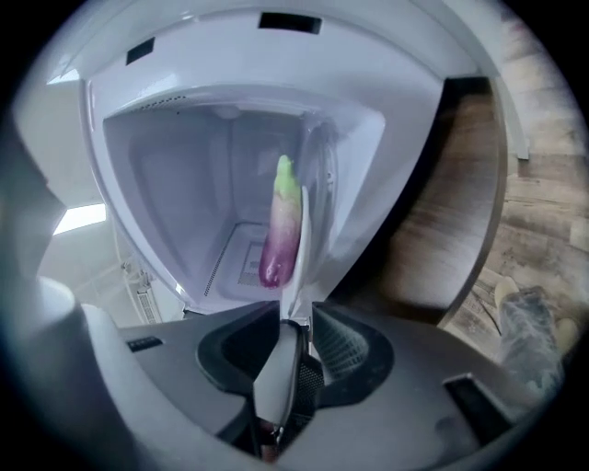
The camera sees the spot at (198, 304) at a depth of 0.203m.
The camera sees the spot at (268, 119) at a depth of 0.233m.
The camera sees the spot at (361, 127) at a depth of 0.069m.
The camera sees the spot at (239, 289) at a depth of 0.262m.
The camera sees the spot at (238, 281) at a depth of 0.281m.
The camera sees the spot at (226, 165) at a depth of 0.274m.
